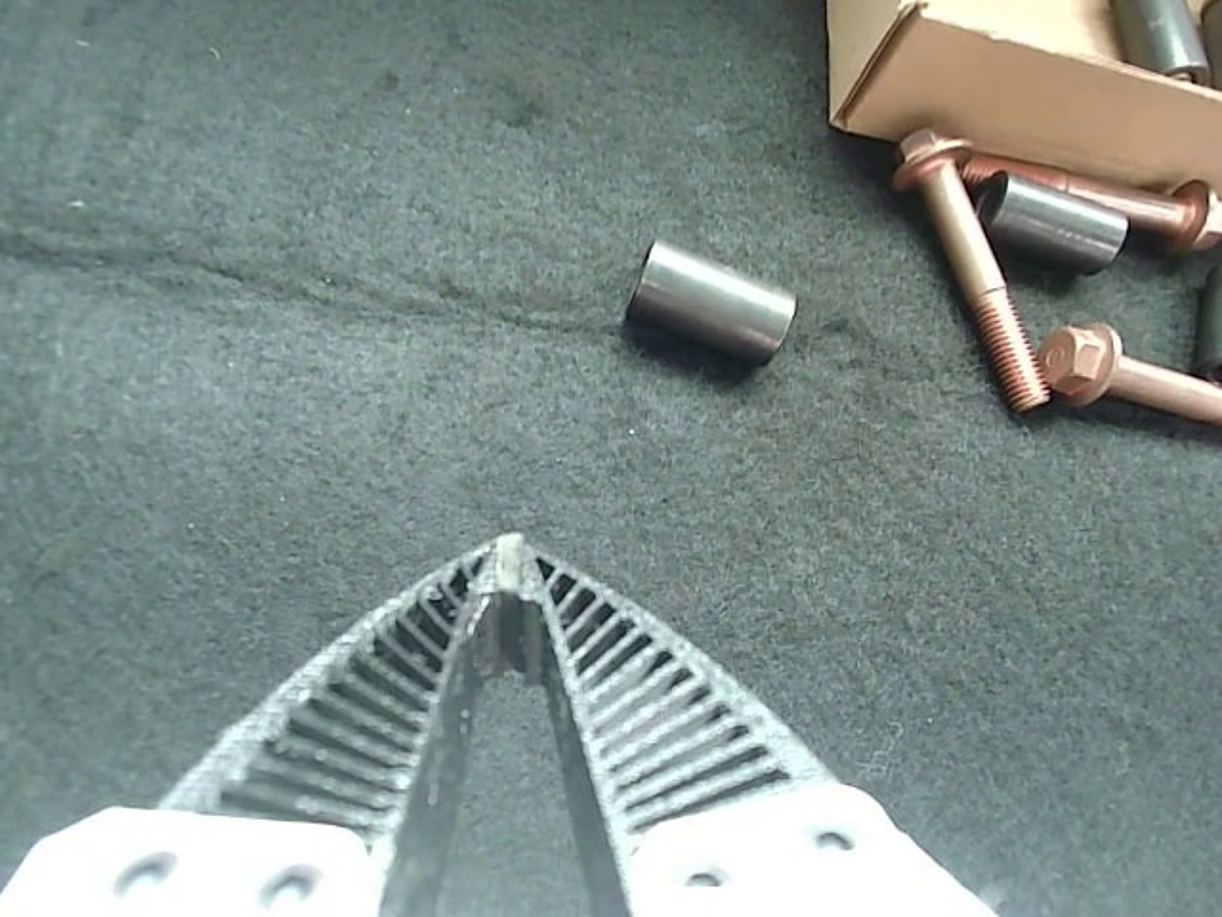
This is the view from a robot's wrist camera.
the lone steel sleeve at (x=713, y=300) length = 0.033 m
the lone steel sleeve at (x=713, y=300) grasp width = 0.017 m
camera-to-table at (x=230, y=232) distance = 0.178 m
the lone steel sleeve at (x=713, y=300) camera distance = 0.181 m
